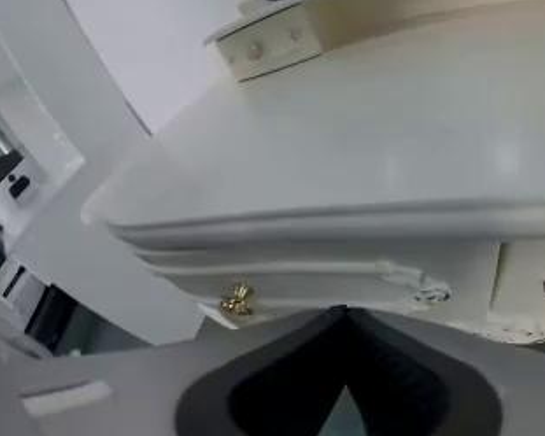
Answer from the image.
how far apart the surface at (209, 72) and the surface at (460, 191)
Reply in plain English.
Somewhere around 26.6 in.
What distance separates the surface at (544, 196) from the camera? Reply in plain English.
2.6 in from the camera.
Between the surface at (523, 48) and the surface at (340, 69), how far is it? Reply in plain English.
Best guess: 7.3 in.
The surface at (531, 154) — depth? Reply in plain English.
Around 3.0 in.
